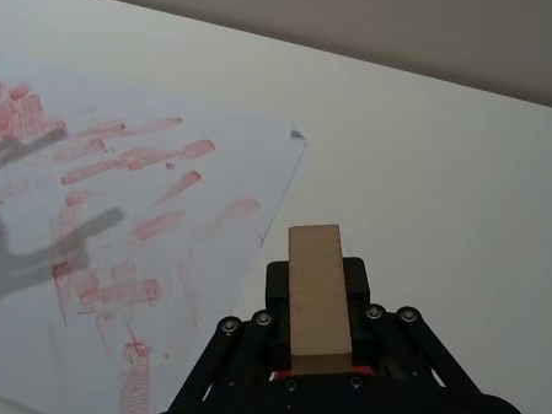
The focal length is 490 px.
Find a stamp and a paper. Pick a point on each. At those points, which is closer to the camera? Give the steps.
Stamp: at (316, 279), depth ≈ 14.9 cm
Paper: at (71, 211), depth ≈ 28.8 cm
Comparison: 14.9 < 28.8
Answer: stamp
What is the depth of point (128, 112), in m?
0.34
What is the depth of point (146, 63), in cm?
38.0
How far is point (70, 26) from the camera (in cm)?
40.9
